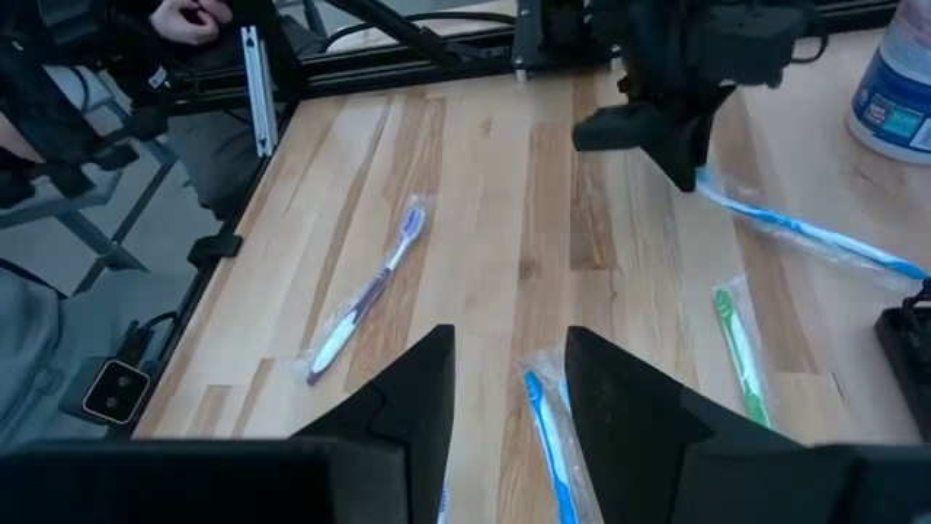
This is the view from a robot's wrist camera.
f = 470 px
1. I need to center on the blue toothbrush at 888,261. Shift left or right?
Hmm, right.
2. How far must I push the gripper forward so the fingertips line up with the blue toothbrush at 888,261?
8.7 inches or so.
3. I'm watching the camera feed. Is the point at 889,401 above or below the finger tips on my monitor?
The point at 889,401 appears below the finger tips in the image.
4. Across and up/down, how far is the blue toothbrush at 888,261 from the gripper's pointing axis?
Move 11.5 inches right and 2.4 inches down.
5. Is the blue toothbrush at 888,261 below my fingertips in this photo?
No.
